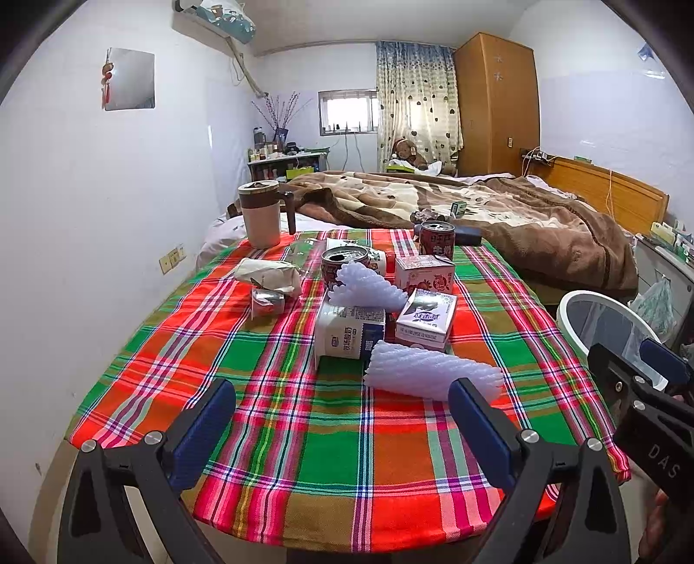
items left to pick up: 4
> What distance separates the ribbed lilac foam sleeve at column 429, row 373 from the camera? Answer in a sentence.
The depth of the ribbed lilac foam sleeve at column 429, row 373 is 0.194 m.
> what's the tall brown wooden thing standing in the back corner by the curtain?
a wardrobe
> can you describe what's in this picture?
a table with a bright plaid cloth holds cans, small boxes, a tumbler and bumpy pale foam pieces, with black gripper arms in front and a bedroom behind.
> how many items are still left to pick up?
4 items
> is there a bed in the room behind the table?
yes, there is
